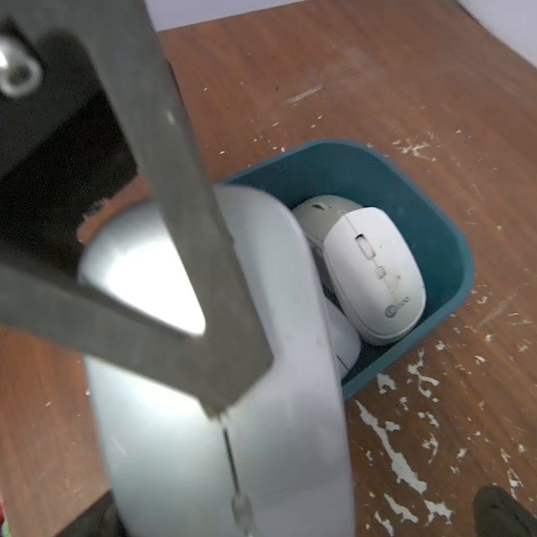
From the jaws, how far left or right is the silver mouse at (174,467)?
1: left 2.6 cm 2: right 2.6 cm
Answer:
1
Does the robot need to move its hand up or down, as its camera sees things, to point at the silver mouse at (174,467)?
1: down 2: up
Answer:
2
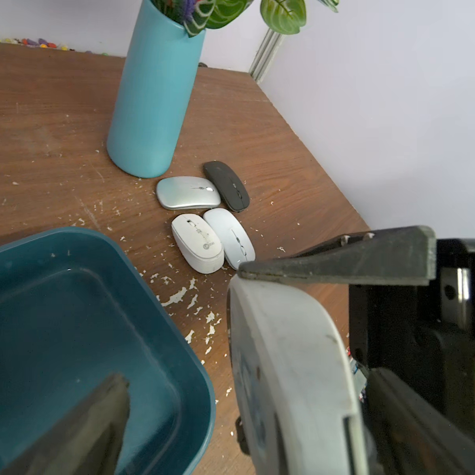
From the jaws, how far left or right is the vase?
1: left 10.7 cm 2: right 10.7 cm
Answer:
1
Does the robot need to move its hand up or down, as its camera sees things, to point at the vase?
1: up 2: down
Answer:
1
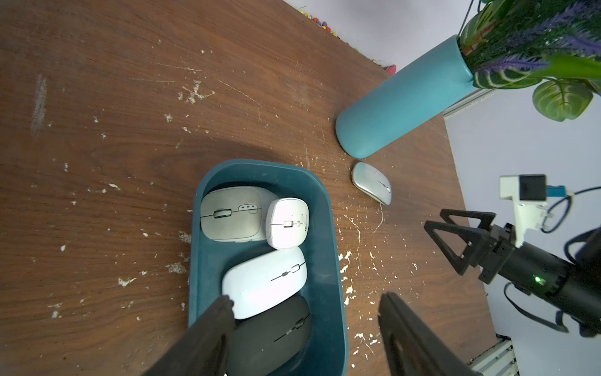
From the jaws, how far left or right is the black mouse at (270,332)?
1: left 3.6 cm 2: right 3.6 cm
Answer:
1
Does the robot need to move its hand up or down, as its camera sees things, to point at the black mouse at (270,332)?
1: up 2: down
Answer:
2
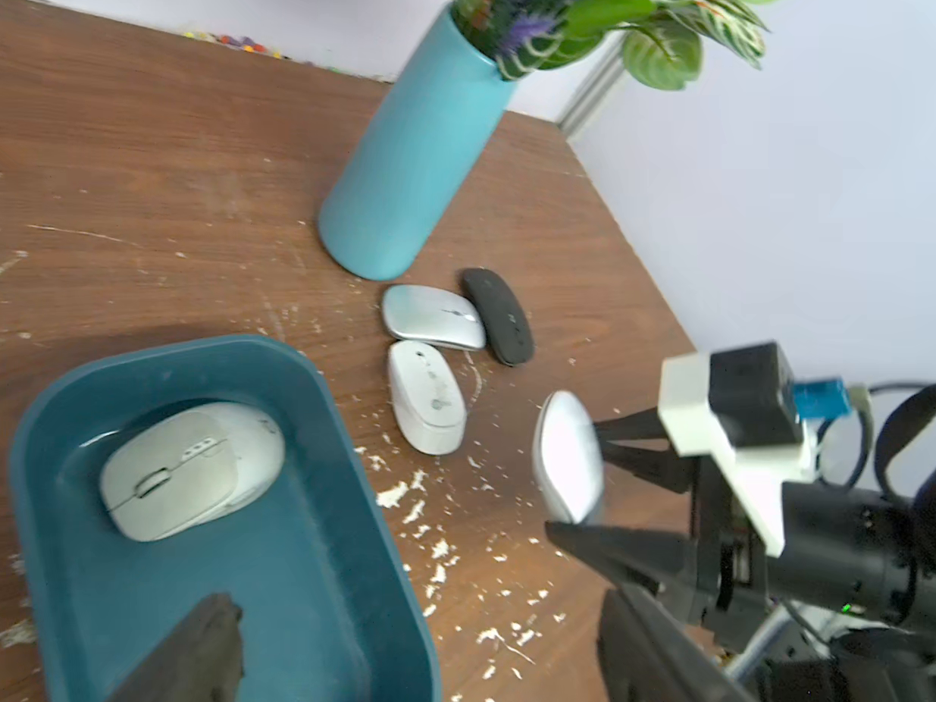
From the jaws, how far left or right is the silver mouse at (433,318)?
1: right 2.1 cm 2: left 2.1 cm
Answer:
1
